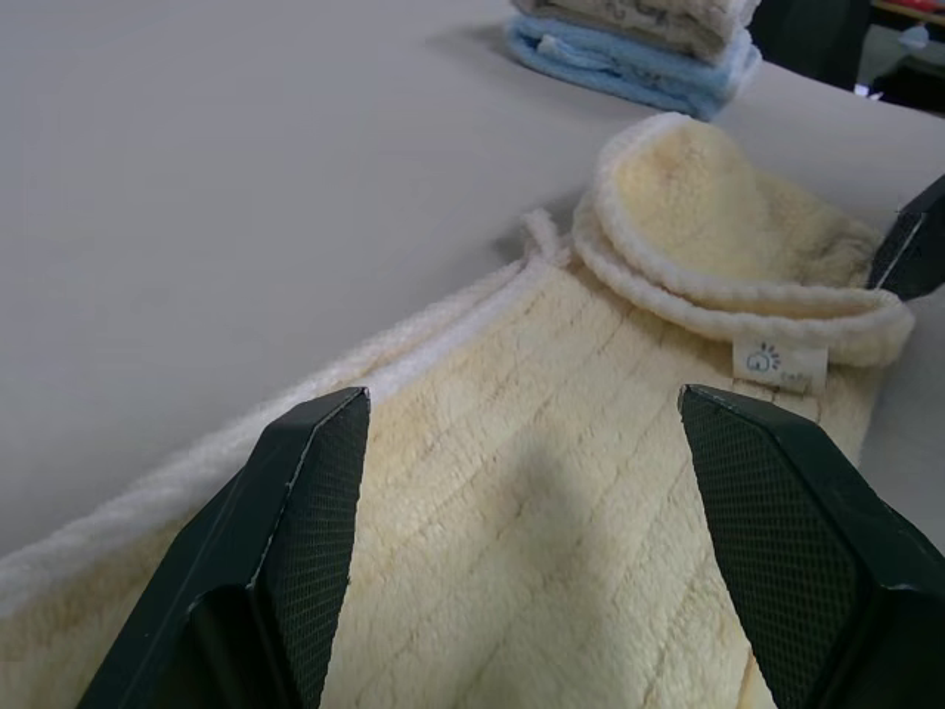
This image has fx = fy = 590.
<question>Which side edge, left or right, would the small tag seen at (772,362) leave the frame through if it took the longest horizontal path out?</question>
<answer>left</answer>
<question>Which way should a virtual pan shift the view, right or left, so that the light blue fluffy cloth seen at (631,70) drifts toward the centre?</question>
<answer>right</answer>
